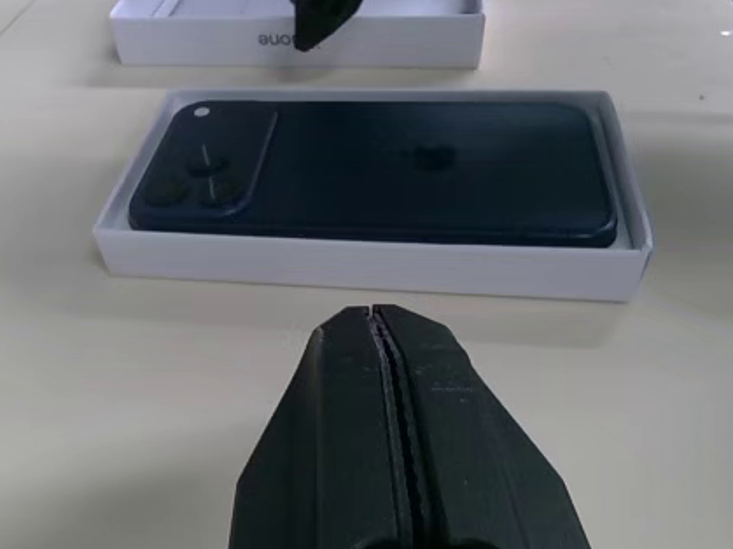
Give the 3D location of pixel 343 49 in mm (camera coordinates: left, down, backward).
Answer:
(11, -104, -317)

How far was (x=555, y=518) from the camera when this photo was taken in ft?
0.212

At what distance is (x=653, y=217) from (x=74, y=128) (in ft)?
0.764

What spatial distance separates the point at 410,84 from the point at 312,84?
4.4cm

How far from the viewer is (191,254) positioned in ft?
0.712

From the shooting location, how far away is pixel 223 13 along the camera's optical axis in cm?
36.1

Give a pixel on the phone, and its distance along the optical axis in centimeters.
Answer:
[411,170], 23.1 centimeters

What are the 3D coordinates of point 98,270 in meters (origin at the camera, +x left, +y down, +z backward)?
(0.091, -0.001, -0.228)

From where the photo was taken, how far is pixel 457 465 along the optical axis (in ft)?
0.214

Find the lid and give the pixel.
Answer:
(422, 7)

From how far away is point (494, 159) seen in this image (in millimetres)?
234

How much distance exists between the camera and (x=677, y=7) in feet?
1.165

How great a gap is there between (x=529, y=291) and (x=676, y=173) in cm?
8.7

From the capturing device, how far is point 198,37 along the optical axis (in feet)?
1.038

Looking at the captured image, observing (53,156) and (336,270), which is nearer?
(336,270)

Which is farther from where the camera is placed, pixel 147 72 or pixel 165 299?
pixel 147 72

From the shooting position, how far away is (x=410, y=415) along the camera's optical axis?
7.1cm

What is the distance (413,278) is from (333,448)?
15.2cm
